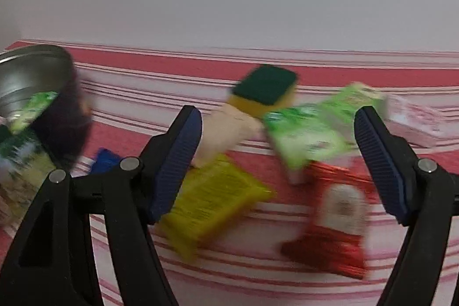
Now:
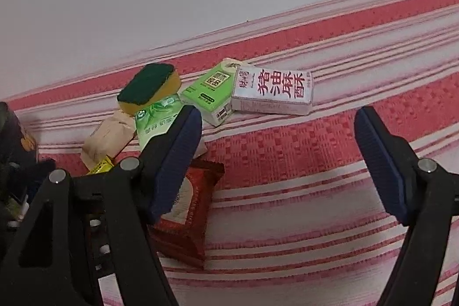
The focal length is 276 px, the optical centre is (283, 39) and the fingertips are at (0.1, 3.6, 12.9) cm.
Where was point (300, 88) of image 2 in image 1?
[436, 124]
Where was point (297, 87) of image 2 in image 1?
[433, 122]
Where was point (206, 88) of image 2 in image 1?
[348, 106]
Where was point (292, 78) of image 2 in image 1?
[431, 113]
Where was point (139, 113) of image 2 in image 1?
[270, 114]
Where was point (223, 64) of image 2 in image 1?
[355, 86]
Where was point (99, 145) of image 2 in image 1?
[210, 138]
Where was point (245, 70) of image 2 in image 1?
[395, 98]
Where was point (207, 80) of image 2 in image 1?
[345, 98]
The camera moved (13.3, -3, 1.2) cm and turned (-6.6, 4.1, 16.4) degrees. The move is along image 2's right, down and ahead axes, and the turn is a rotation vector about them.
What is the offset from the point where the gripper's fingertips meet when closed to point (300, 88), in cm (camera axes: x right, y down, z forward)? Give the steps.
In image 1: (436, 124)
Lens distortion: too large to triangulate
Depth by eye ≈ 23.9 cm
Right of the camera = (x − centre x) × depth / focal length = (300 − 283) × 23.9 / 276 = 1.5 cm
Down from the camera = (y − centre y) × depth / focal length = (88 − 39) × 23.9 / 276 = 4.2 cm
Offset = (right, down, depth) − fingertips = (1.5, 4.2, 23.9) − (0.1, 3.6, 12.9) = (1.4, 0.6, 11.0) cm
Would the fingertips close on that exact spot? no
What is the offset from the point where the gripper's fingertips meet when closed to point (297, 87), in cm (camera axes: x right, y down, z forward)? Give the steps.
In image 1: (433, 122)
Lens distortion: too large to triangulate
Depth by eye ≈ 24.0 cm
Right of the camera = (x − centre x) × depth / focal length = (297 − 283) × 24.0 / 276 = 1.2 cm
Down from the camera = (y − centre y) × depth / focal length = (87 − 39) × 24.0 / 276 = 4.2 cm
Offset = (right, down, depth) − fingertips = (1.2, 4.2, 24.0) − (0.1, 3.6, 12.9) = (1.1, 0.6, 11.1) cm
Would the fingertips close on that exact spot? no
